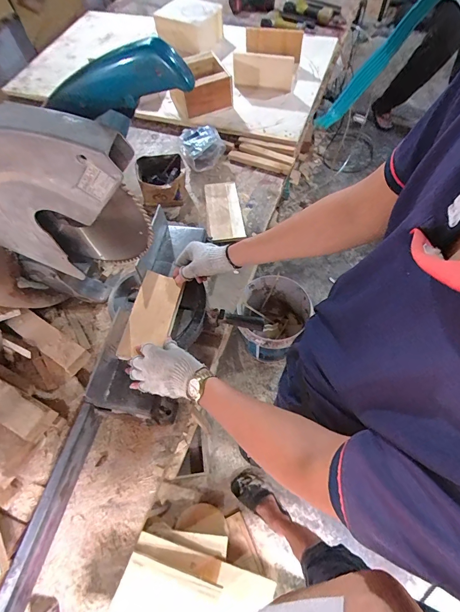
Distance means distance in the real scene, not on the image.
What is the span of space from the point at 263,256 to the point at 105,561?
1.933ft

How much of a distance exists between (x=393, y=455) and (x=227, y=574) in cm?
107.9

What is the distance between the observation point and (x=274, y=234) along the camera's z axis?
0.561 metres

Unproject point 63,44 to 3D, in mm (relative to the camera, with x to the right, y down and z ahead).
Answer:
(-645, -1014, 1218)

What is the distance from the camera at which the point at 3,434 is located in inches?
21.32

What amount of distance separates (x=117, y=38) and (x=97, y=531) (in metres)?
1.478

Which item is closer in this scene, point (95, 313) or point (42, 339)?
point (42, 339)

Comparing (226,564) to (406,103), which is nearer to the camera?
(226,564)

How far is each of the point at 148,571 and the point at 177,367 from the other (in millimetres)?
840

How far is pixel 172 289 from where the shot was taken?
685mm

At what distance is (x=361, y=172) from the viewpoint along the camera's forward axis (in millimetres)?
1843

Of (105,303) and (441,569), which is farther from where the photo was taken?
(105,303)

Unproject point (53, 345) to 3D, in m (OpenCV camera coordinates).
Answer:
(-0.335, 0.076, 0.599)

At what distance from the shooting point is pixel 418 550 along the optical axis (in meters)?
0.200

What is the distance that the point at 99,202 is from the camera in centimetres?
39.6

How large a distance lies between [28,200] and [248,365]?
3.789ft

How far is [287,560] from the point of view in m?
1.099

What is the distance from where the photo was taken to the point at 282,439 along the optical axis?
36.4 cm

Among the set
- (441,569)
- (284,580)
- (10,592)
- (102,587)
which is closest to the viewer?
(441,569)

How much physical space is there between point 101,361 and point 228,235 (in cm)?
42.8

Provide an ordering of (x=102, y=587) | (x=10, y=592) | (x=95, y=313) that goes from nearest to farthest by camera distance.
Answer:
(x=10, y=592), (x=102, y=587), (x=95, y=313)

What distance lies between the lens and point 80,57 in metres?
1.214

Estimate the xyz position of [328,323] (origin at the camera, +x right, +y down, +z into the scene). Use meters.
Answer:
(0.132, 0.024, 0.422)
